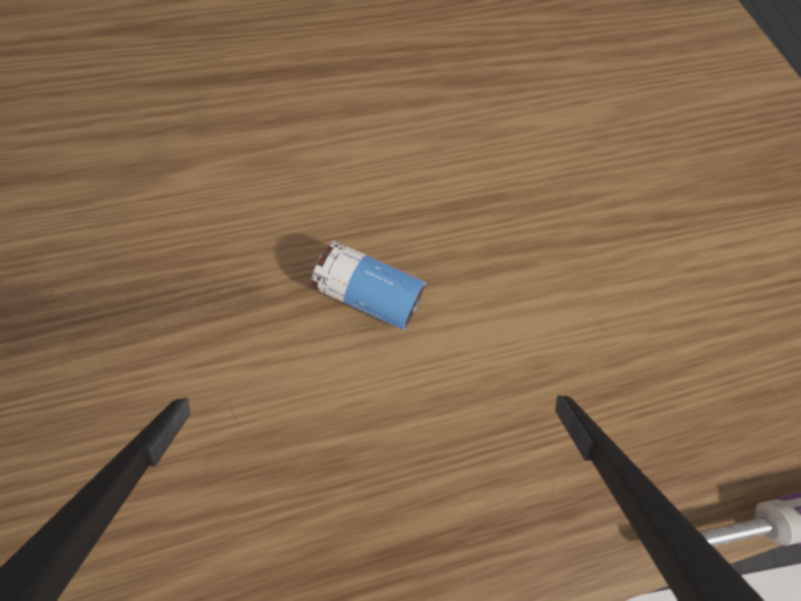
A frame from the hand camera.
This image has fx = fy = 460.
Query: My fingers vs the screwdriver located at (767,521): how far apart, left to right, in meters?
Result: Right by 0.166 meters
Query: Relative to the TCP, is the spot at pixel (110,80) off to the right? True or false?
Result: False
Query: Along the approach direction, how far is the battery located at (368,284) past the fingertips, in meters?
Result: 0.101 meters
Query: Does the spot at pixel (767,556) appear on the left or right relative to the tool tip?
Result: Right
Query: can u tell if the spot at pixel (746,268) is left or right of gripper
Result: Right
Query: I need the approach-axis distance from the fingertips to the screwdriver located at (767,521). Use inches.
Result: 1.7 inches
